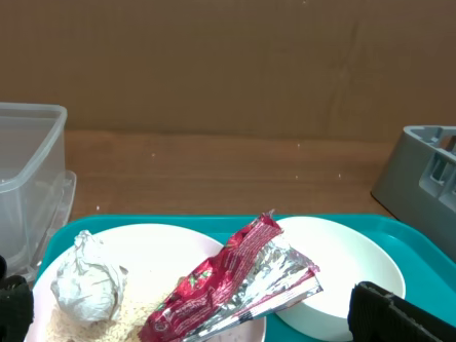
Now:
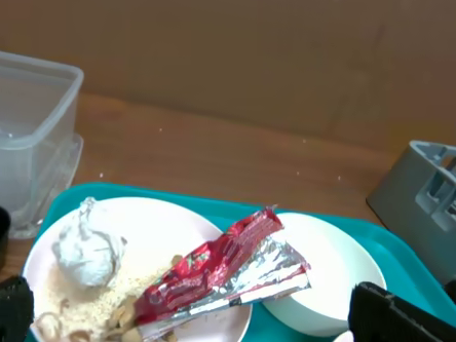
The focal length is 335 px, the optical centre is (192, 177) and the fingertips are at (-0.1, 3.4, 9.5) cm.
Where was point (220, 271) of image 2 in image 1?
[224, 286]
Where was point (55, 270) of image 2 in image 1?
[58, 310]
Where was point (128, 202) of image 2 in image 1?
[127, 231]
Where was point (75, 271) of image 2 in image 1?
[75, 308]
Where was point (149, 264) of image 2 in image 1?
[154, 291]
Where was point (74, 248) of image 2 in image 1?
[72, 284]
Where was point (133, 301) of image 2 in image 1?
[138, 331]
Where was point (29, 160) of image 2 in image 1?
[18, 203]
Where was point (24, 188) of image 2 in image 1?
[17, 231]
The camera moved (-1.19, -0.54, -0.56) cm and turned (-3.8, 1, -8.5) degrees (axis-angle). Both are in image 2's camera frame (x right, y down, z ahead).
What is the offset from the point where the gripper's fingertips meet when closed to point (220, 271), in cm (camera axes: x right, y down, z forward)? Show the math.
Match in image 1: (224, 286)
Lens distortion: small
Corrected for the turn = (224, 286) rotated by (3.8, -1, 8.5) degrees = (203, 265)
Shift in x = 203 - 220 = -17 px
Pixels from centre = 203 - 192 = 11 px
Depth = (focal length · move right - pixels from centre · move ahead) / shift = (335 · (-1.19) - 11 · (-0.56)) / (-17) = (-398.65 - (-6.16)) / (-17) = -392.49 / (-17) = 23.1 cm
Right of the camera = (x - centre x) · depth / focal length = (220 - 192) · 23.1 / 335 = 1.9 cm
Down from the camera = (y - centre y) · depth / focal length = (271 - 177) · 23.1 / 335 = 6.5 cm
From the fingertips = (right, down, depth) - fingertips = (1.9, 6.5, 23.1) - (-0.1, 3.4, 9.5) = (2.0, 3.1, 13.6) cm
Between the fingers? no
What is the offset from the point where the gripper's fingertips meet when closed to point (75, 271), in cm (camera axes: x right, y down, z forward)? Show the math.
Match in image 1: (75, 308)
Lens distortion: small
Corrected for the turn = (75, 308) rotated by (3.8, -1, 8.5) degrees = (55, 265)
Shift in x = 55 - 75 = -20 px
Pixels from centre = 55 - 192 = -137 px
Depth = (focal length · move right - pixels from centre · move ahead) / shift = (335 · (-1.19) - (-137) · (-0.56)) / (-20) = (-398.65 - 76.72) / (-20) = -475.37 / (-20) = 23.8 cm
Right of the camera ≈ -8.4 cm
Down from the camera ≈ 6.8 cm
From the fingertips = (right, down, depth) - fingertips = (-8.4, 6.8, 23.8) - (-0.1, 3.4, 9.5) = (-8.3, 3.4, 14.3) cm
Between the fingers? no
